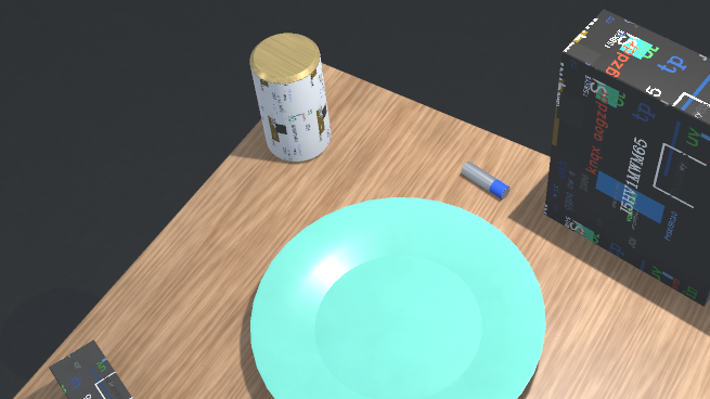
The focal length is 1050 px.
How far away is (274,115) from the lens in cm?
100.3

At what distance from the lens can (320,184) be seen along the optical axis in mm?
1039

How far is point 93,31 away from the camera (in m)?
2.147

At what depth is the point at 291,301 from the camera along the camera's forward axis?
3.100ft

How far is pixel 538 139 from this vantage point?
1.890 meters

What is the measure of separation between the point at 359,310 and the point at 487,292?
0.116m

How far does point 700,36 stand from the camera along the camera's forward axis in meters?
2.018

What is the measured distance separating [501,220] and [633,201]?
0.481ft

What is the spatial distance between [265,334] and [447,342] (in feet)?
0.520

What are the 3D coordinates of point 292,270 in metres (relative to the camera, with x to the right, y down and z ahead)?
(-0.057, 0.065, 0.961)

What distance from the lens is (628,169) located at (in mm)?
866

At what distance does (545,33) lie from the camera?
2.054m

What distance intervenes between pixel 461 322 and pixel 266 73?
28.8 cm

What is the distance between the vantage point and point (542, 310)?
0.908 meters

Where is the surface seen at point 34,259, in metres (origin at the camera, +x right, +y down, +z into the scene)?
(-0.544, 0.102, 1.810)

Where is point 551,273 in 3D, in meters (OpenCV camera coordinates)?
(0.180, 0.068, 0.956)
